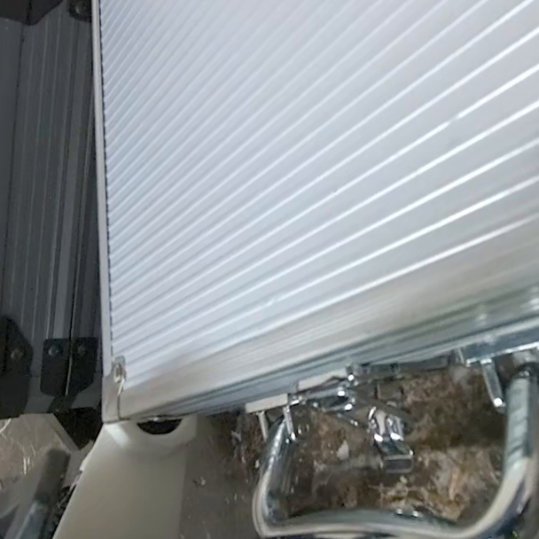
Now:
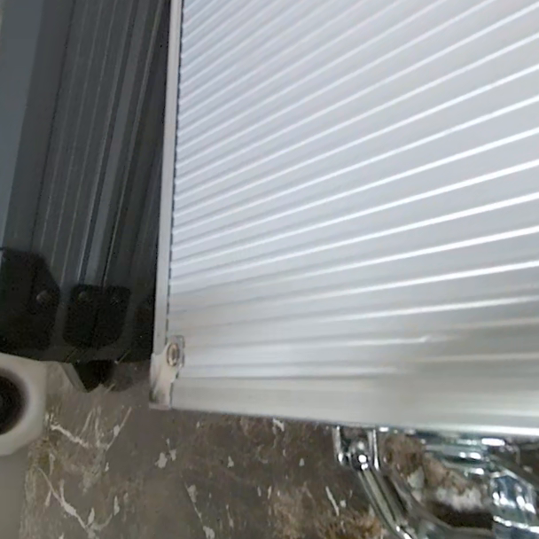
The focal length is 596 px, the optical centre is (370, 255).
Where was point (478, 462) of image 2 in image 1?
[383, 422]
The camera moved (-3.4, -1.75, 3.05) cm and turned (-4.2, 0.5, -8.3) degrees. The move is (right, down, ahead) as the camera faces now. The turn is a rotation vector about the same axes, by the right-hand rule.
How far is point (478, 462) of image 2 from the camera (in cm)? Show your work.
Match in image 1: (383, 422)
Lens distortion: small, but non-square pixels can throw off triangulation
Depth by eye ≈ 16.7 cm
